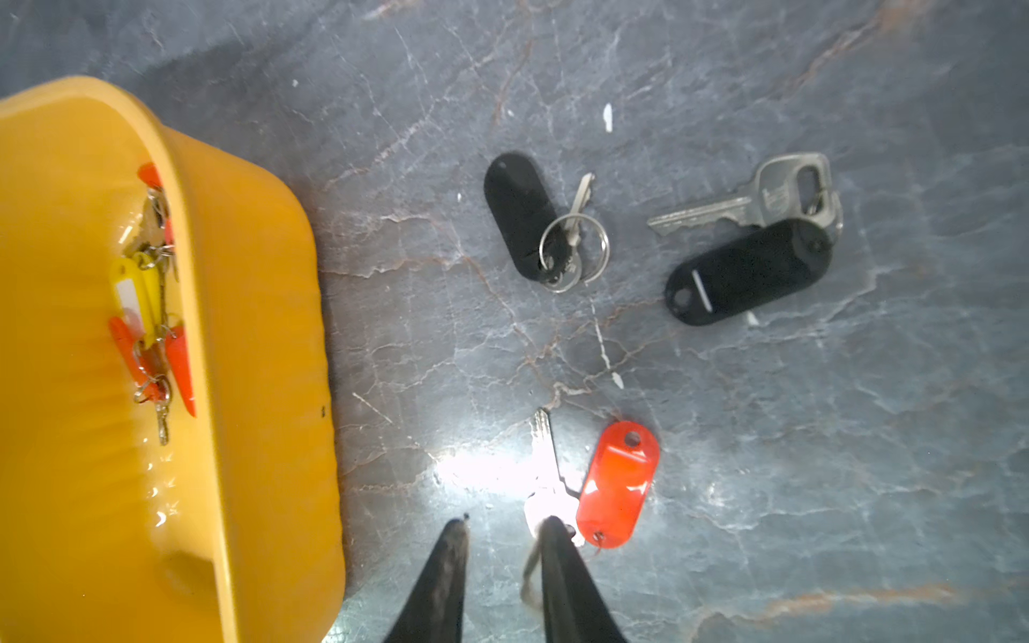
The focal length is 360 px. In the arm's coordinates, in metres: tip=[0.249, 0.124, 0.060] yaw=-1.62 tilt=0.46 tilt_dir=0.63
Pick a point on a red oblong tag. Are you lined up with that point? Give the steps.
Red oblong tag: at (623, 467)
Going straight down, the gripper lands at: (547, 436)
Gap right in the picture: about 0.030 m
Gap up in the picture: about -0.006 m
Picture right, in the arm's axes = (cos(yaw), sin(yaw)) = (cos(-1.62), sin(-1.62)) = (-0.049, -0.999)
Picture up, in the arm's axes = (-sin(yaw), cos(yaw)) = (0.999, -0.049)
Move = gap right * picture right + gap up * picture up = 0.030 * (-0.049, -0.999) + (-0.006) * (0.999, -0.049) = (-0.007, -0.030) m
Goal = tip + move = (0.249, 0.124) + (-0.007, -0.030) = (0.242, 0.094) m
Length of the move = sqrt((-0.007)^2 + (-0.030)^2) = 0.031 m
Lined up (within 0.02 m)? 0.031 >= 0.02, so no
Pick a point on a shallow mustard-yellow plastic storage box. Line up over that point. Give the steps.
Shallow mustard-yellow plastic storage box: at (184, 541)
Going straight down, the gripper lands at: (547, 436)
Gap right in the picture: about -0.222 m
Gap up in the picture: about -0.089 m
Picture right, in the arm's axes = (cos(yaw), sin(yaw)) = (cos(-1.62), sin(-1.62)) = (-0.049, -0.999)
Picture up, in the arm's axes = (-sin(yaw), cos(yaw)) = (0.999, -0.049)
Move = gap right * picture right + gap up * picture up = -0.222 * (-0.049, -0.999) + (-0.089) * (0.999, -0.049) = (-0.078, 0.226) m
Goal = tip + move = (0.249, 0.124) + (-0.078, 0.226) = (0.171, 0.350) m
Length of the move = sqrt((-0.078)^2 + 0.226^2) = 0.239 m
Lined up to begin with (within 0.02 m)? 0.239 >= 0.02, so no
